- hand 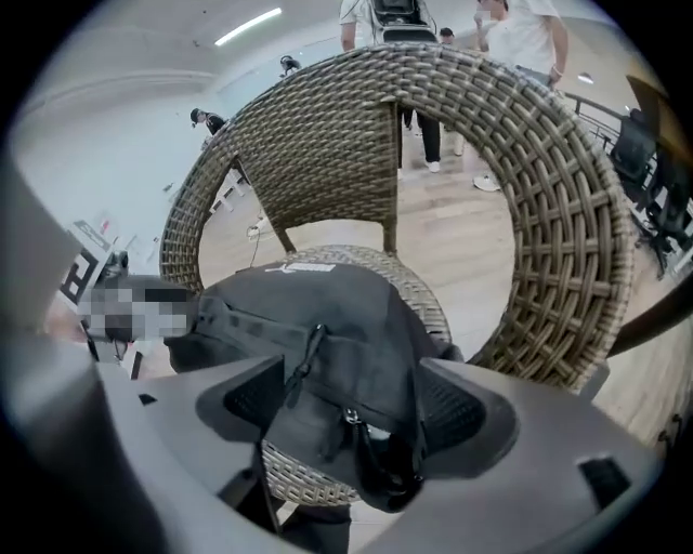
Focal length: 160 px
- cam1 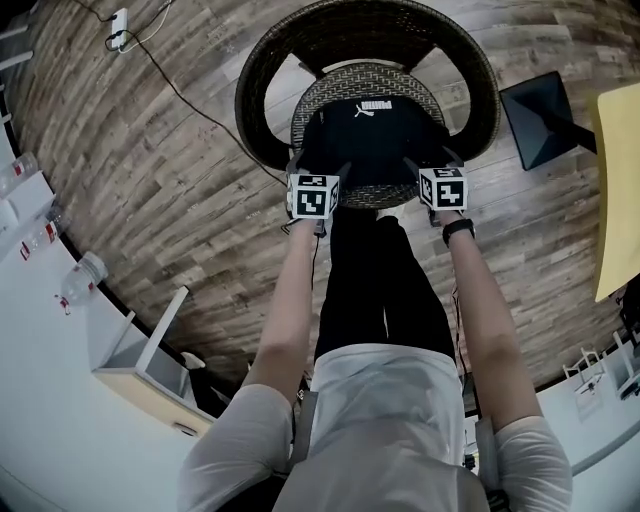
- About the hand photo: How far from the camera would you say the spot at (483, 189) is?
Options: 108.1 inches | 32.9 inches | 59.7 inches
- 32.9 inches
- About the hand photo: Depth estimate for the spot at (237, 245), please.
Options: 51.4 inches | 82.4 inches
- 51.4 inches
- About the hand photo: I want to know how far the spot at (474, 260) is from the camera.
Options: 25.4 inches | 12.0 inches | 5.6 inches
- 25.4 inches
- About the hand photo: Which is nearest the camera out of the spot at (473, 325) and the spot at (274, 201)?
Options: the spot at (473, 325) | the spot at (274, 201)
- the spot at (274, 201)
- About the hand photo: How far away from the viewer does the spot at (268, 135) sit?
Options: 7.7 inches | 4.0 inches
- 7.7 inches
